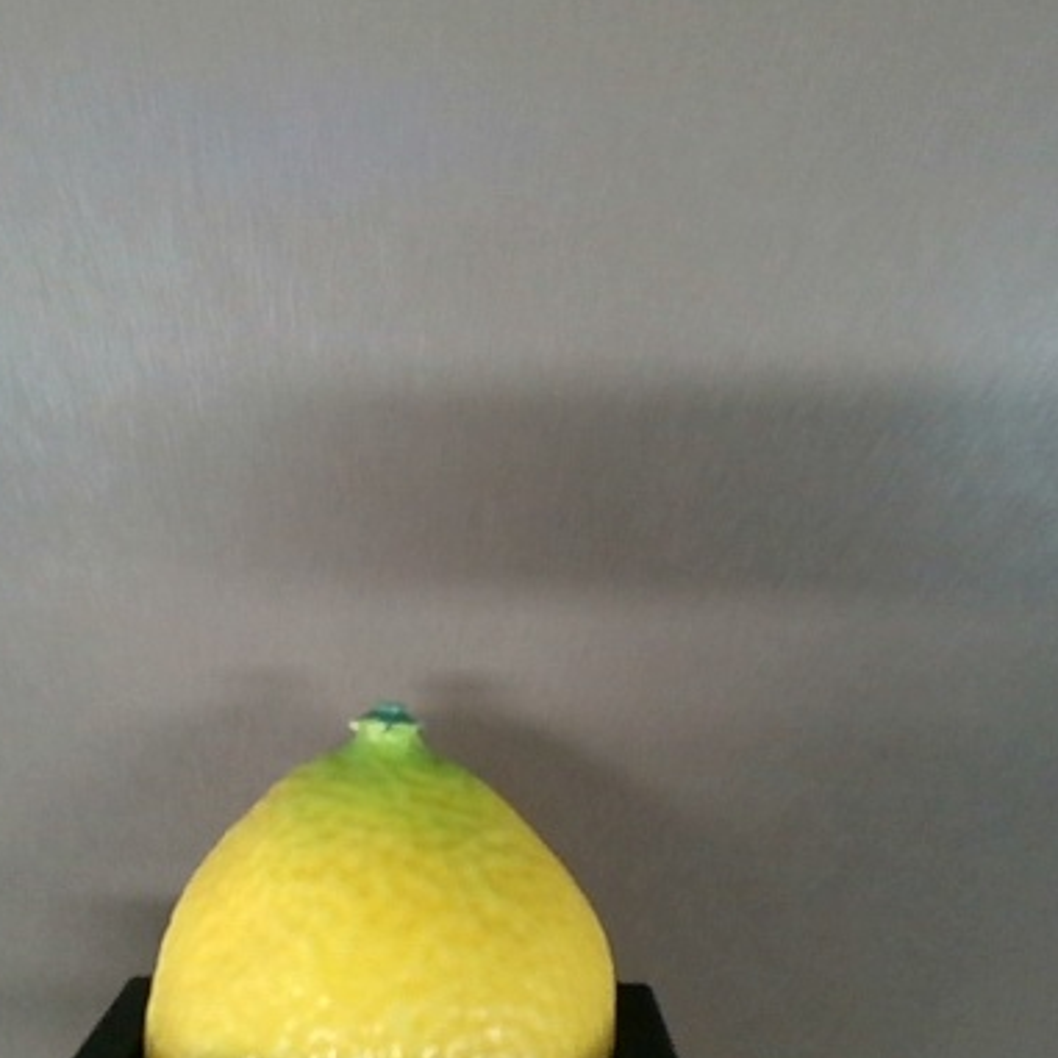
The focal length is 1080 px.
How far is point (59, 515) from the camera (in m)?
0.161
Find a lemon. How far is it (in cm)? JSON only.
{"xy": [381, 1012], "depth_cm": 11.9}
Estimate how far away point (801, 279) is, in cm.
15.6
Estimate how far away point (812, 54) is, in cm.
15.0
